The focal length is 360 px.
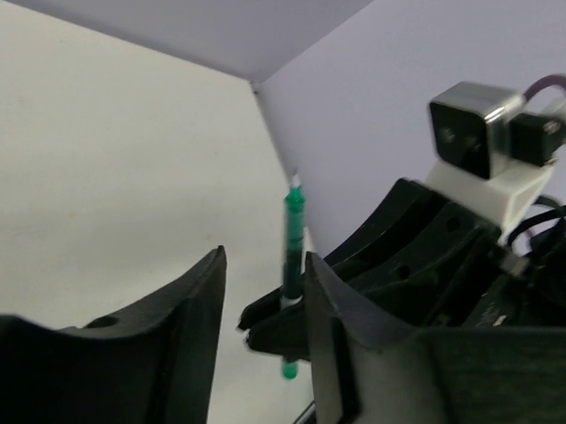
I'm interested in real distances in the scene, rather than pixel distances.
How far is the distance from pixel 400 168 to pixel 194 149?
435 mm

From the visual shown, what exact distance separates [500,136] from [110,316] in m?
0.18

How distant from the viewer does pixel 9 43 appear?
441 millimetres

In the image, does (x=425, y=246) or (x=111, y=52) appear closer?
(x=425, y=246)

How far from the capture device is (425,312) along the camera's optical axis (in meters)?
0.18

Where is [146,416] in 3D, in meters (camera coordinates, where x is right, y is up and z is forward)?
(-0.026, -0.039, 0.067)

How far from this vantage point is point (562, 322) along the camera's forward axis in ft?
0.76

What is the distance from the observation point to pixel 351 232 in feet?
2.78

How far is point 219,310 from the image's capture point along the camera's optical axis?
0.420 ft

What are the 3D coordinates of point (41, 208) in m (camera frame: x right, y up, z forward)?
(-0.276, 0.004, 0.402)

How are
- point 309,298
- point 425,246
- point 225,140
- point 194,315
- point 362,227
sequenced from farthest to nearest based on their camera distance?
point 225,140
point 362,227
point 425,246
point 309,298
point 194,315

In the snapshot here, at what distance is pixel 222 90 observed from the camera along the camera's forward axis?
2.552ft

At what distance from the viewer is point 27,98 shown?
0.43m

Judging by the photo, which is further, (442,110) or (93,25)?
(93,25)

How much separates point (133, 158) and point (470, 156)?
47.0 centimetres

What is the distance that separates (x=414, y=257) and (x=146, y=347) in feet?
0.47

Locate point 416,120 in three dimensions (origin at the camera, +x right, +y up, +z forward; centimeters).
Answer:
(28.0, 19.1, 75.1)

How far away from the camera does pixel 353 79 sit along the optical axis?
811mm

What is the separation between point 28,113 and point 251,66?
1.720 ft

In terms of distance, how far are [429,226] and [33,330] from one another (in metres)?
0.17

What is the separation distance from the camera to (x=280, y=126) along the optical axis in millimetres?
922

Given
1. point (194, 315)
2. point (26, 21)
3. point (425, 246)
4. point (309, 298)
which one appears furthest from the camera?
point (26, 21)
